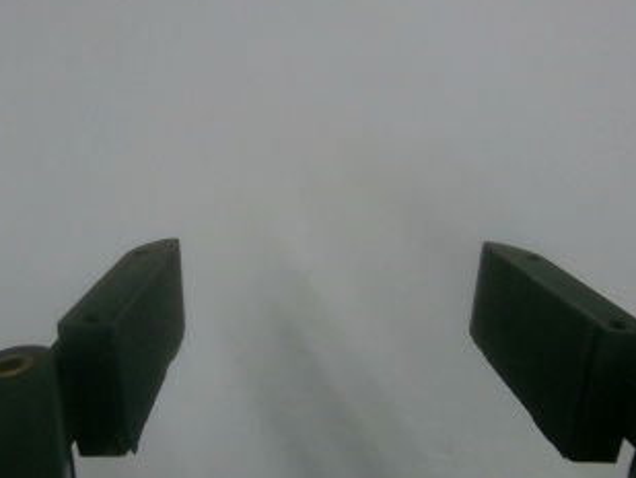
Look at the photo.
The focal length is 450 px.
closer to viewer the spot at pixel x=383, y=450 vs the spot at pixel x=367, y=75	spot at pixel x=383, y=450
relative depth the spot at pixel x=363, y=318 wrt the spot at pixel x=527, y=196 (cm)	-4
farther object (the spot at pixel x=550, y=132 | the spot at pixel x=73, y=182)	spot at pixel x=550, y=132
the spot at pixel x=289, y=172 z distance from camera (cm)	20
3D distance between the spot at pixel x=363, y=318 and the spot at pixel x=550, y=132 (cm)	15
